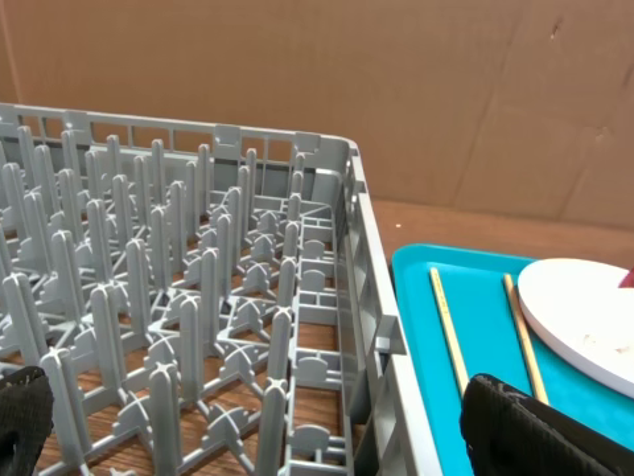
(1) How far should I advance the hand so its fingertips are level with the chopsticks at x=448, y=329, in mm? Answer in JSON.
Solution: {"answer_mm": 221}
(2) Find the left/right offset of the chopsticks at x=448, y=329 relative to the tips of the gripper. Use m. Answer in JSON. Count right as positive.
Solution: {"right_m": 0.161}
